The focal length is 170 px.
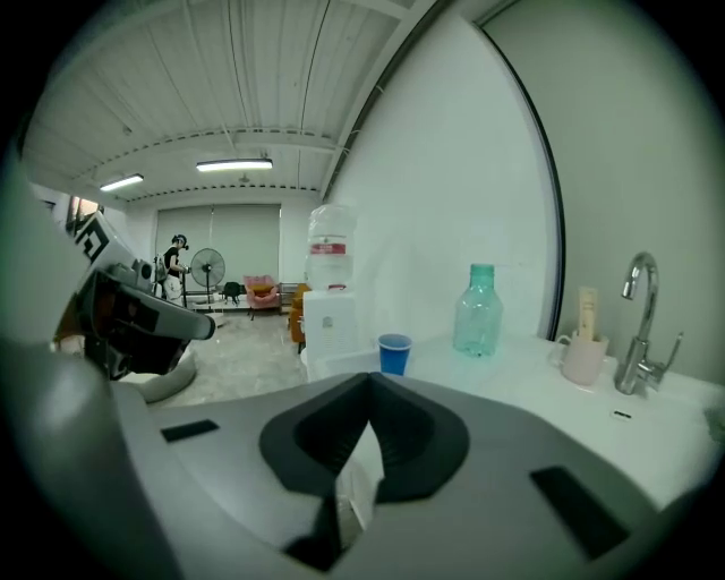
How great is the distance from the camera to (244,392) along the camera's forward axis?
1.09 m

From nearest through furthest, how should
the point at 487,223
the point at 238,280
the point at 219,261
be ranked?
the point at 487,223 → the point at 219,261 → the point at 238,280

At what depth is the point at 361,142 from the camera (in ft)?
5.28

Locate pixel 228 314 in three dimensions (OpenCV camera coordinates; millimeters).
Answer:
(-3141, 619, 3203)

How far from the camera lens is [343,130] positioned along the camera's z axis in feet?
5.53

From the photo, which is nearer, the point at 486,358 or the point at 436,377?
the point at 436,377

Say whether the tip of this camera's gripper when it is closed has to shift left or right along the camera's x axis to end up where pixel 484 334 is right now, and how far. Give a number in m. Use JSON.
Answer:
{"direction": "right", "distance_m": 0.303}

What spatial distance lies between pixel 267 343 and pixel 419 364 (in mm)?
2321

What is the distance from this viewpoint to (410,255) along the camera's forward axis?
0.90 metres

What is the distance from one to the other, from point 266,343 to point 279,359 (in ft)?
1.69

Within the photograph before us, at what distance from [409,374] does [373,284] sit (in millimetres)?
1057

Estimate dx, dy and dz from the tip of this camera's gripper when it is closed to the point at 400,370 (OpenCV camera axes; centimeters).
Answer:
(7.3, 11.8, 21.8)

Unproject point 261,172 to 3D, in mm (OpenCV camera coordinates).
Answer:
(-2154, -2310, 2746)

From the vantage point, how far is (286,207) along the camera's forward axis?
3.57 m

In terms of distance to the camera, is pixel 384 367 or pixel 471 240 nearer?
pixel 384 367

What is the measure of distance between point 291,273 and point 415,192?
3558 millimetres

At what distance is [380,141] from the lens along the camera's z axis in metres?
1.20

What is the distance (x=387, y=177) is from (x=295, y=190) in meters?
3.50

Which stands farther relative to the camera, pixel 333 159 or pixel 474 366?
pixel 333 159

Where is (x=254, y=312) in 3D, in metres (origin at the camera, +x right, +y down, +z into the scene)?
(-2.533, 0.563, 3.391)

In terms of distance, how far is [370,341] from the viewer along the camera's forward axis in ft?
4.68

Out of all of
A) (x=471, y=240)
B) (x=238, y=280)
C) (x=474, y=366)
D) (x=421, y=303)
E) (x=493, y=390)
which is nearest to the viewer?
(x=493, y=390)

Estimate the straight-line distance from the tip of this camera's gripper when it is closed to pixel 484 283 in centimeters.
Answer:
42.2

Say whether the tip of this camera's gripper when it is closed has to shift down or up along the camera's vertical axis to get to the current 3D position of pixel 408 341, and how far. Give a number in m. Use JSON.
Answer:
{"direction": "down", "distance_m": 0.060}

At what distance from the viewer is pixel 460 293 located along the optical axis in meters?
0.60

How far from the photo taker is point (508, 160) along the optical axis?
1.210 ft

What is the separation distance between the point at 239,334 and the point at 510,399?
3.08 metres
